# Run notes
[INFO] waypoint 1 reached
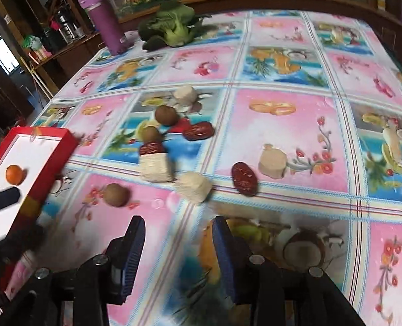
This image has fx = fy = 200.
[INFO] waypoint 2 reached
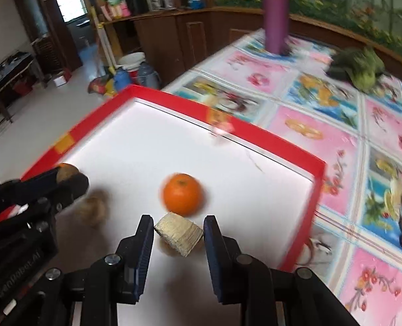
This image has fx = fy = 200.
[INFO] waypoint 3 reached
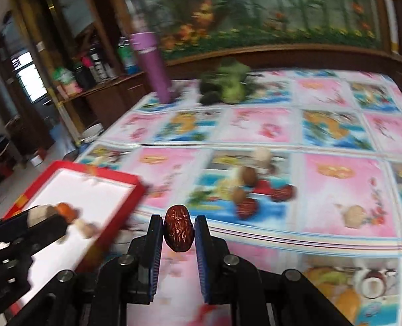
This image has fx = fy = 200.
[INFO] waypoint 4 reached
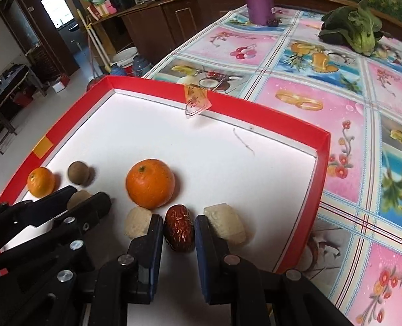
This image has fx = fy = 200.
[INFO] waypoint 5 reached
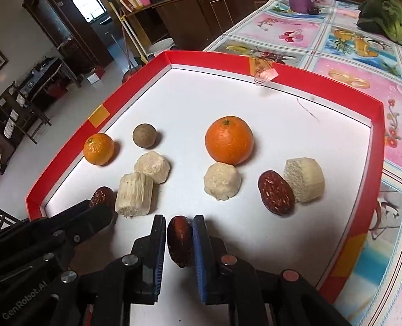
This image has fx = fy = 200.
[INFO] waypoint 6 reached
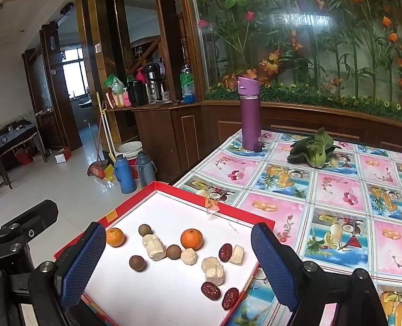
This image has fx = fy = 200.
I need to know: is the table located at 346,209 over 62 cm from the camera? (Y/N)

N.

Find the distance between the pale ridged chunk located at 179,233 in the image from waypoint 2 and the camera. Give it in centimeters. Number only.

10.6

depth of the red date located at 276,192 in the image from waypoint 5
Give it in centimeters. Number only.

11.1

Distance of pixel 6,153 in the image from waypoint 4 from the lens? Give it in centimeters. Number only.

178.5

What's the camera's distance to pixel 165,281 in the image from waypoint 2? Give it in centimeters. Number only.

12.7

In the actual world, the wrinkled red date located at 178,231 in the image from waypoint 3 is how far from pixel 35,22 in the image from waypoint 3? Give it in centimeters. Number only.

232.1

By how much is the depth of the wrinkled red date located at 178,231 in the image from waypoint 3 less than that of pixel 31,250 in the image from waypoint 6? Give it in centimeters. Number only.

95.0

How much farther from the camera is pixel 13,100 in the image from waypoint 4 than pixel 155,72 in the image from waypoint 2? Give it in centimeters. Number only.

92.2

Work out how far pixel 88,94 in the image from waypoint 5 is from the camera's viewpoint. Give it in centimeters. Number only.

238.1

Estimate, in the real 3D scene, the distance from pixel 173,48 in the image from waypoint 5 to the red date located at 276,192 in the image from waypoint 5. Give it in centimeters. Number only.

157.2

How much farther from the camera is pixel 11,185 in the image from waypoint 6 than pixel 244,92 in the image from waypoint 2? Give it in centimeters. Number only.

174.7

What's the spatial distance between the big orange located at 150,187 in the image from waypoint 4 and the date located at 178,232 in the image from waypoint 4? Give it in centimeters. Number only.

3.2

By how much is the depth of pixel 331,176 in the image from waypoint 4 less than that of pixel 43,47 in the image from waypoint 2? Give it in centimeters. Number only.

229.3

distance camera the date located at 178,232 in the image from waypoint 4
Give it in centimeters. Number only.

11.2

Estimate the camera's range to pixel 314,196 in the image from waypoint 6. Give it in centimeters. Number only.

37.8

